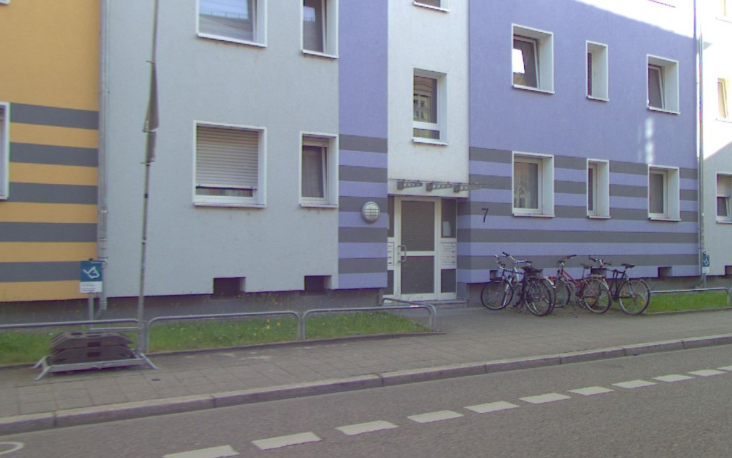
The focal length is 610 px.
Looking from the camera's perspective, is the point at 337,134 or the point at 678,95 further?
the point at 678,95

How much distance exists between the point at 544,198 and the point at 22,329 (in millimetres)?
11016

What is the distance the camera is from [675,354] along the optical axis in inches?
328

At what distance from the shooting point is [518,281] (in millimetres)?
12204

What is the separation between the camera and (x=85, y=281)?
8785mm

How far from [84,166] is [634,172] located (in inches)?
510

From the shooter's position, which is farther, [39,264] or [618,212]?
[618,212]

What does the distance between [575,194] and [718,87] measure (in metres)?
7.38

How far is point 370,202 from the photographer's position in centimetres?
1170

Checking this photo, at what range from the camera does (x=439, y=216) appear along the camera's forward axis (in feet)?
43.6

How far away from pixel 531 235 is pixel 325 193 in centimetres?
518

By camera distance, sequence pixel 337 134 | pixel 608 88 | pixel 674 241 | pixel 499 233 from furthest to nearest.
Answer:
pixel 674 241 > pixel 608 88 > pixel 499 233 > pixel 337 134

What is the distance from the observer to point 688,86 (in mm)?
16978

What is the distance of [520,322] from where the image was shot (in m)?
10.3

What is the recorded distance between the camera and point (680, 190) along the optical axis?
16.8m

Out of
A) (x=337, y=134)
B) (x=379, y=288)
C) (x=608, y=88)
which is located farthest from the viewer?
(x=608, y=88)

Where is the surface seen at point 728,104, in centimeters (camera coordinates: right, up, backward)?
(1059, 349, -1828)

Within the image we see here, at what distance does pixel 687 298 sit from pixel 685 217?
4131 millimetres

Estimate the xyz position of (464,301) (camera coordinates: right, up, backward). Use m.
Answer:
(2.08, -1.48, -13.05)

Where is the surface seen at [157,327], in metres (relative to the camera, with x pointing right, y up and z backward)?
(-2.94, -1.32, -8.44)

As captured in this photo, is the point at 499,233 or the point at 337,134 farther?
the point at 499,233

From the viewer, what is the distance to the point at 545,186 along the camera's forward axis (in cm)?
1433

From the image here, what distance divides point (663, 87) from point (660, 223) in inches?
141
